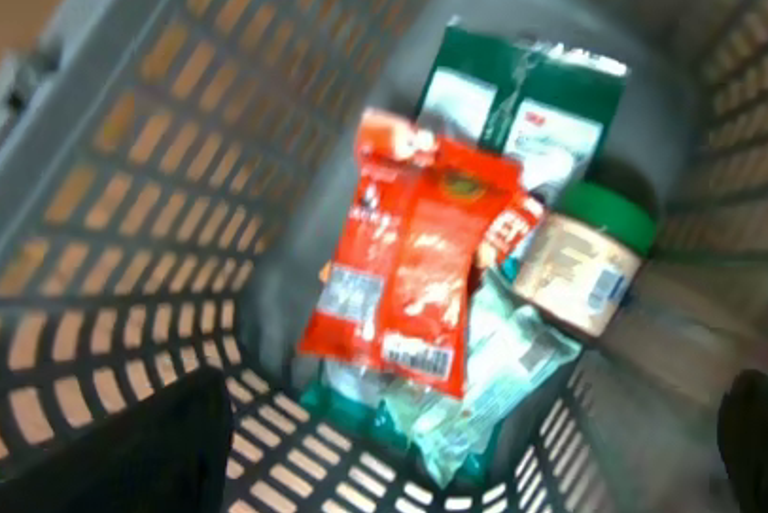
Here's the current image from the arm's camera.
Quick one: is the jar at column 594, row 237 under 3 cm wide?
no
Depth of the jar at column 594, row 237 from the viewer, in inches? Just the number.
15.0
